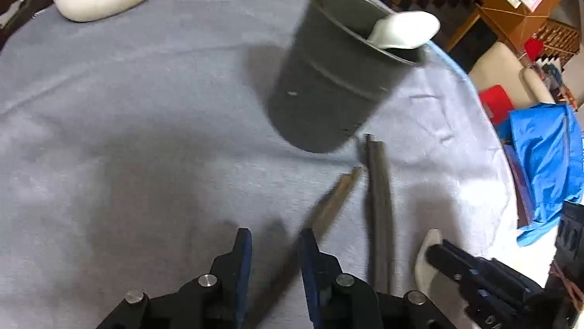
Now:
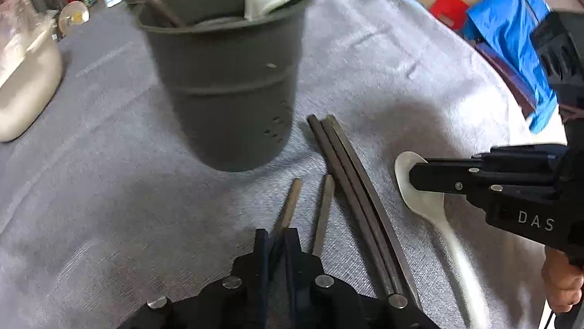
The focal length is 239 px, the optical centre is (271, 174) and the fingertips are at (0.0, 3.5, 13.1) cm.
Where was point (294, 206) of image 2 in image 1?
[342, 197]
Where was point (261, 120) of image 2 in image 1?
[346, 119]
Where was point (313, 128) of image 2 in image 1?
[367, 145]
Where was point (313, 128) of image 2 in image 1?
[368, 146]
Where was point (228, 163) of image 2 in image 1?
[297, 137]
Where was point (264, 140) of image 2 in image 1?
[335, 135]
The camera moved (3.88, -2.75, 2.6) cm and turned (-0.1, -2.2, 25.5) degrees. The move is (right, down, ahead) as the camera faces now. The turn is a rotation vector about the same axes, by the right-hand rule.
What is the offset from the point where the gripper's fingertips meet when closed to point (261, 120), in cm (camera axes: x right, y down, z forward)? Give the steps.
Same point in image 1: (346, 119)
Lens distortion: small
Corrected for the turn = (346, 119) rotated by (0.1, 2.2, -25.5) degrees = (324, 89)
Parallax in x = 324 − 261 = 63 px
Pixels from centre = 324 − 271 = 53 px
Depth = (focal length × move right − pixels from centre × move ahead) ÷ parallax = (239 × 3.88 − 53 × 2.6) ÷ 63 = (927.32 − 137.8) ÷ 63 = 789.52 ÷ 63 = 12.5 cm
Right of the camera = (x − centre x) × depth ÷ focal length = (261 − 271) × 12.5 ÷ 239 = -0.5 cm
Down from the camera = (y − centre y) × depth ÷ focal length = (120 − 174) × 12.5 ÷ 239 = -2.8 cm
From the fingertips = (right, down, depth) − fingertips = (-0.5, -2.8, 12.5) − (0.0, 3.5, 13.1) = (-0.5, -6.3, -0.6) cm
Between the fingers? no
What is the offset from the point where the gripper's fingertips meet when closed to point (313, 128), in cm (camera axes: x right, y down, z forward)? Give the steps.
Same point in image 1: (367, 145)
Lens distortion: too large to triangulate
Depth by eye ≈ 16.4 cm
Right of the camera = (x − centre x) × depth ÷ focal length = (313 − 271) × 16.4 ÷ 239 = 2.9 cm
Down from the camera = (y − centre y) × depth ÷ focal length = (128 − 174) × 16.4 ÷ 239 = -3.2 cm
From the fingertips = (right, down, depth) − fingertips = (2.9, -3.2, 16.4) − (0.0, 3.5, 13.1) = (2.9, -6.7, 3.3) cm
Between the fingers? no
